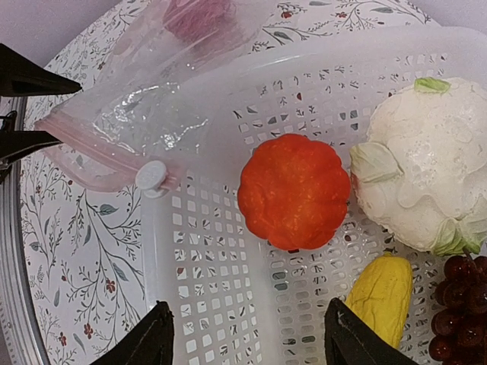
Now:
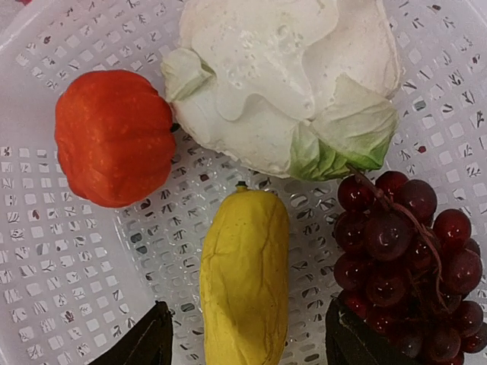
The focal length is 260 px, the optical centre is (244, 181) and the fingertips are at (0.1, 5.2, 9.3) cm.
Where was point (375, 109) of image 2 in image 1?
out of view
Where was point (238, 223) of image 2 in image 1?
[392, 278]
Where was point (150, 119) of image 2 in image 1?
[346, 190]
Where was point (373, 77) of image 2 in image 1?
out of view
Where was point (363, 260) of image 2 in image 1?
[458, 314]
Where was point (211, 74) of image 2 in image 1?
[402, 172]
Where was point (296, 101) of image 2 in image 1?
[452, 206]
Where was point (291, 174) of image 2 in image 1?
[432, 250]
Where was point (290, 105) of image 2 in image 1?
[447, 207]
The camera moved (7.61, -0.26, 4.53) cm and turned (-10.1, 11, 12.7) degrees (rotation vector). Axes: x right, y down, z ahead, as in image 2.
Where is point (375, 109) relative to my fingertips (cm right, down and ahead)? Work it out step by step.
Match in image 1: out of view, so can't triangulate
Estimated depth ≈ 8.3 cm
Right of the camera ≈ 4.7 cm
Down from the camera ≈ -2.6 cm
Offset = (right, down, depth) − fingertips = (4.7, -2.6, 8.3) − (0.1, 5.2, 9.3) = (4.6, -7.8, -1.0) cm
Between the fingers? no
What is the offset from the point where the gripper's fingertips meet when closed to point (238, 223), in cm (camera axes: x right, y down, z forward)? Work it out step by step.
Match in image 1: (392, 278)
Lens distortion: too large to triangulate
Estimated depth ≈ 11.7 cm
Right of the camera = (x − centre x) × depth / focal length = (238 − 244) × 11.7 / 260 = -0.3 cm
Down from the camera = (y − centre y) × depth / focal length = (223 − 181) × 11.7 / 260 = 1.9 cm
Offset = (right, down, depth) − fingertips = (-0.3, 1.9, 11.7) − (0.1, 5.2, 9.3) = (-0.4, -3.3, 2.4) cm
Between the fingers? no
